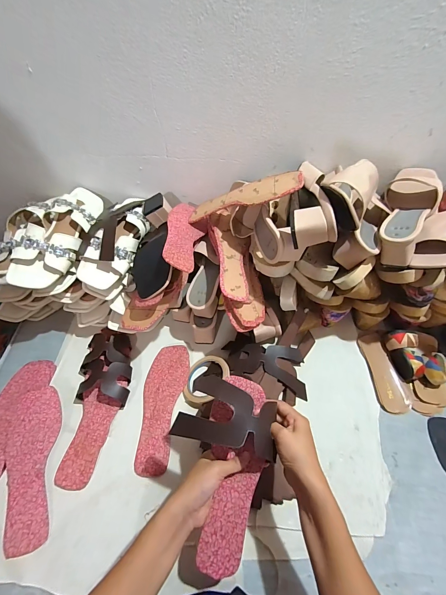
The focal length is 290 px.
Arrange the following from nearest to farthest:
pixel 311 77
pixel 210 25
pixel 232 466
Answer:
pixel 232 466 < pixel 210 25 < pixel 311 77

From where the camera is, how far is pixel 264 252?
51.2 centimetres

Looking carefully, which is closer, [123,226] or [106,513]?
[106,513]

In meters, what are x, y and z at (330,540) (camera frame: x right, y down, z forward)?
(0.120, 0.270, 0.318)

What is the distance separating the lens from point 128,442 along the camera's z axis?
0.521 meters

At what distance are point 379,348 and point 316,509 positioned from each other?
40.5 cm

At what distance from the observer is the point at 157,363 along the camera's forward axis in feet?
1.999

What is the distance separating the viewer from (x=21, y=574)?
1.363ft

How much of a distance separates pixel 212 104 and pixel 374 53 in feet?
0.865

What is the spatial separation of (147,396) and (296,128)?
59.2 cm

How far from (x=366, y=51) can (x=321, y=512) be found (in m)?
0.646

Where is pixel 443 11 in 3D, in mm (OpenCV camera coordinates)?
(312, -404, 404)

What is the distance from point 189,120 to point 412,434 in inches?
28.48

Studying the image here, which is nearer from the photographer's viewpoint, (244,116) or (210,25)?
(210,25)

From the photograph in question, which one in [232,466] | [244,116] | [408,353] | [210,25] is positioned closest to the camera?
[232,466]

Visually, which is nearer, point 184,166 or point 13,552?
point 13,552

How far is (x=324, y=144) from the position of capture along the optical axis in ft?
1.820

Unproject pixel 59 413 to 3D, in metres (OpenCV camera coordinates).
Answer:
(-0.305, 0.217, 0.533)

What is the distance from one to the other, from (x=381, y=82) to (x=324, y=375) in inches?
21.12

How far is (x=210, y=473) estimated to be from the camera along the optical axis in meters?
0.368

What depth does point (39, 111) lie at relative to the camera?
1.734 ft

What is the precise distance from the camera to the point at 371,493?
0.478 m

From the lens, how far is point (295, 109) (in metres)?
0.513
